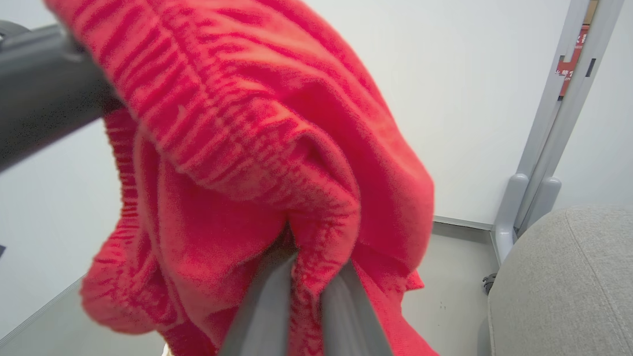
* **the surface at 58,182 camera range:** 22 in
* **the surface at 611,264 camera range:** 12 in
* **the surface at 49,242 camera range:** 22 in
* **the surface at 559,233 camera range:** 15 in
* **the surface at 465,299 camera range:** 26 in
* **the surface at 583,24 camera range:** 22 in
